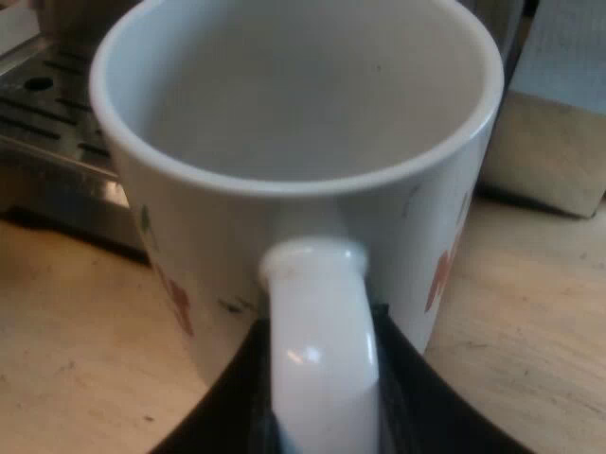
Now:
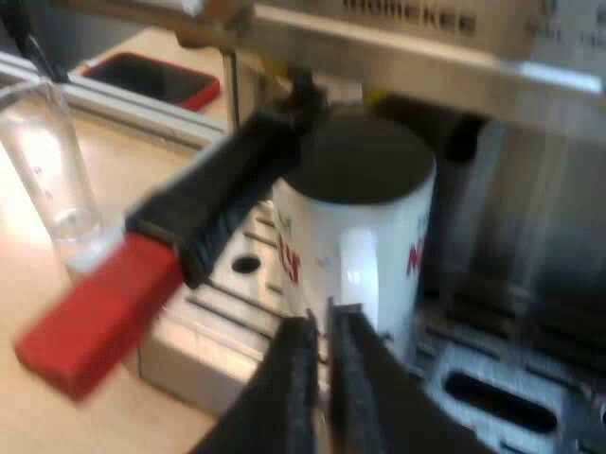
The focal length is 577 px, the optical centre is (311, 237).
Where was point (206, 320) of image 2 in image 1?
out of view
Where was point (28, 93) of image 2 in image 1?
out of view
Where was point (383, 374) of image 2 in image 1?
on the gripper
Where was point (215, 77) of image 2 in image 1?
out of view
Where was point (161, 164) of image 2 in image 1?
out of view
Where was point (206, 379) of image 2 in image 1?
out of view
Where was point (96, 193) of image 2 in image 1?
out of view
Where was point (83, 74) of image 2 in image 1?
out of view
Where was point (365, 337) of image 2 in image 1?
on the gripper
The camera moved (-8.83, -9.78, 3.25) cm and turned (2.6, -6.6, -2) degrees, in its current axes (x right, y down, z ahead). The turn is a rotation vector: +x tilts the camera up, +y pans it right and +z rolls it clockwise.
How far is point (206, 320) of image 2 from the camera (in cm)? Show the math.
Match in image 1: out of view, so can't triangulate
Estimated depth ~ 33.5 cm
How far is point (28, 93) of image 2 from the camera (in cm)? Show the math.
Match in image 1: out of view, so can't triangulate
Estimated depth ~ 41.5 cm
